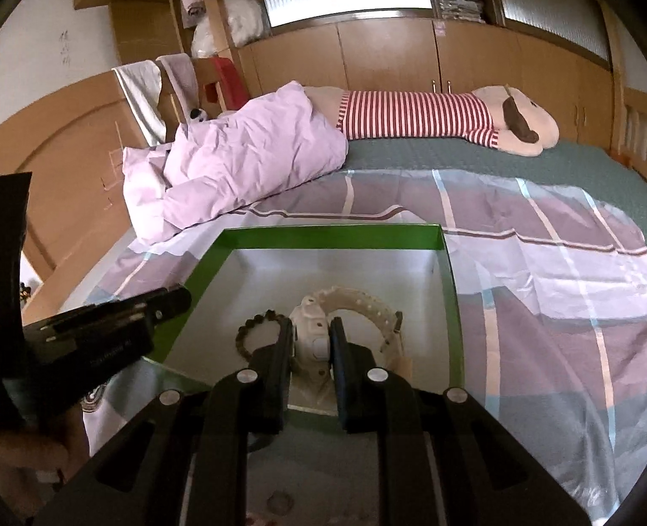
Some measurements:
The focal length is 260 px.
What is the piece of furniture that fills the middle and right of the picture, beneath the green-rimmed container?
A bed
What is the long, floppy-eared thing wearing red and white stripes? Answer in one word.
Toy
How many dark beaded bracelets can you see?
There is one dark beaded bracelet.
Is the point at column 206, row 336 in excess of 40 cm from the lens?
no
